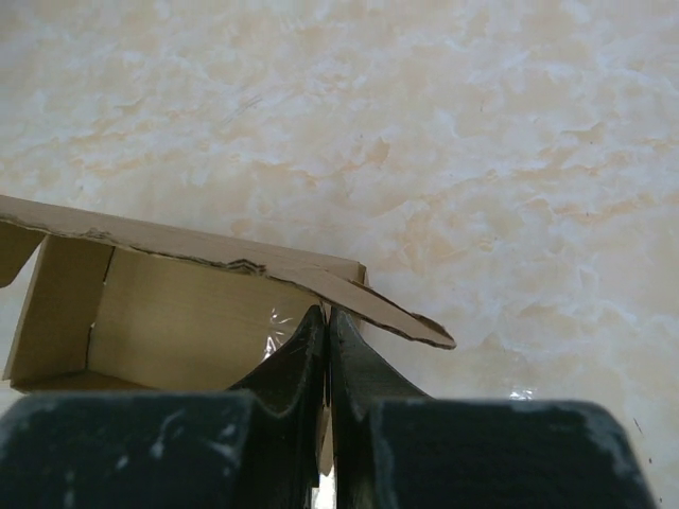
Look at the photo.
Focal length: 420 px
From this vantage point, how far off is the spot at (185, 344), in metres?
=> 0.265 metres
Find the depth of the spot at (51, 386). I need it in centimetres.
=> 24.5 centimetres
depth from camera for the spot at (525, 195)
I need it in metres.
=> 0.269 metres
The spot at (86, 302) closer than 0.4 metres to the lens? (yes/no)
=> yes
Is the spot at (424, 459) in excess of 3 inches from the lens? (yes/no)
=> no
